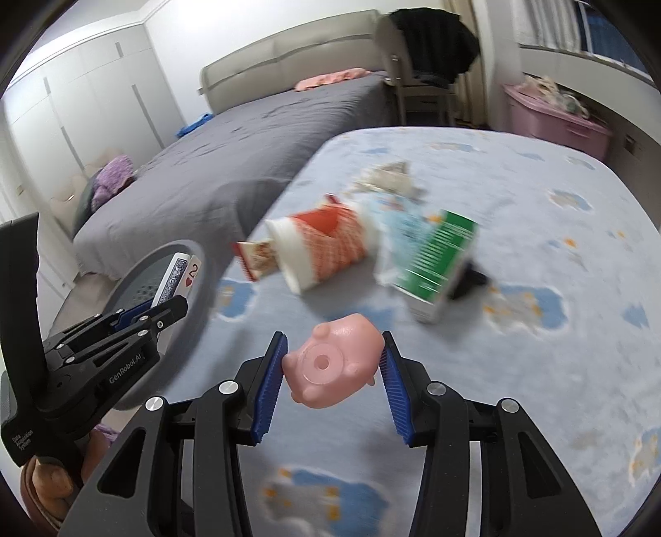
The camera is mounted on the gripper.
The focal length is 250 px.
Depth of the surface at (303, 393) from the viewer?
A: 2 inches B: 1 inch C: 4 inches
C
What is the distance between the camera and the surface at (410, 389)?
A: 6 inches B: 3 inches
B
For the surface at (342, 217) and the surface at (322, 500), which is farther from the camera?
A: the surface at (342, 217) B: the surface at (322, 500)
A
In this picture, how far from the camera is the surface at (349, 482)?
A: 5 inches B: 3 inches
A
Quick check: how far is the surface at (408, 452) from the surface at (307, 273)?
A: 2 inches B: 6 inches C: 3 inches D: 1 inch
B
